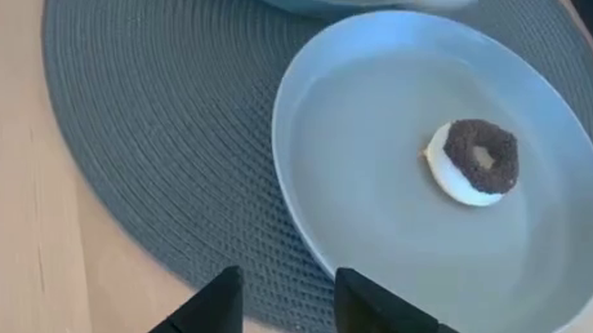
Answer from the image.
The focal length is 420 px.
Operator: To slide the brown donut @ (x=473, y=132) away from the centre of the photo, which side of it should you push on, right or left?
Robot: left
Operator: Would a small pan to the left move the light grey plate @ (x=496, y=266) closer to the edge of the picture?
Robot: yes
